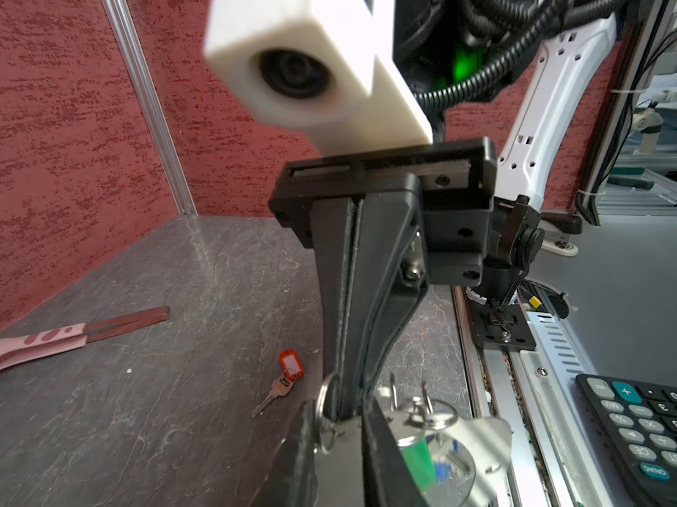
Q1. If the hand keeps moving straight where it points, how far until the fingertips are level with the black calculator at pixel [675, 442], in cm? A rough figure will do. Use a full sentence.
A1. For the fingertips to be even with the black calculator at pixel [675, 442], the arm must advance 8 cm.

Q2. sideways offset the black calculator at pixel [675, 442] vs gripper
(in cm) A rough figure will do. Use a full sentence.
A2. Seen from the wrist camera, the black calculator at pixel [675, 442] is offset from the fingertips by 29 cm to the right.

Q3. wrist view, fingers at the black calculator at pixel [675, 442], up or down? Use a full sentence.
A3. In my own camera frame, to point at the black calculator at pixel [675, 442] I have to go down.

